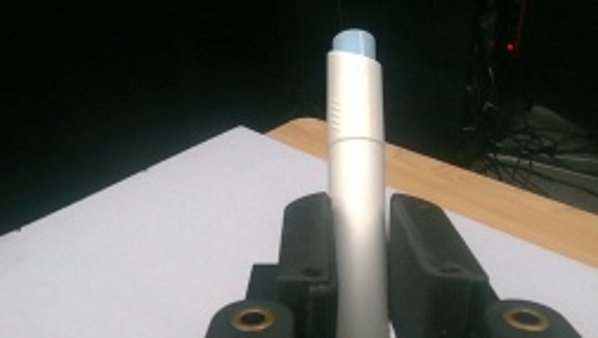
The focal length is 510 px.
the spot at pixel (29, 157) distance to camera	32.0 inches
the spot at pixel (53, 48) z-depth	31.9 inches
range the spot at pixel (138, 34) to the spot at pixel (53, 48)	6.4 inches
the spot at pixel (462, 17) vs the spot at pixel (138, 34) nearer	The spot at pixel (138, 34)
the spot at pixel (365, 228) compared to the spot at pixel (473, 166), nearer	The spot at pixel (365, 228)
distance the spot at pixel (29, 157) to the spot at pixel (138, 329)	23.6 inches
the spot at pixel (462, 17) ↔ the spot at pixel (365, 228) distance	59.1 inches
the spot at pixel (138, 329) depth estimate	12.7 inches
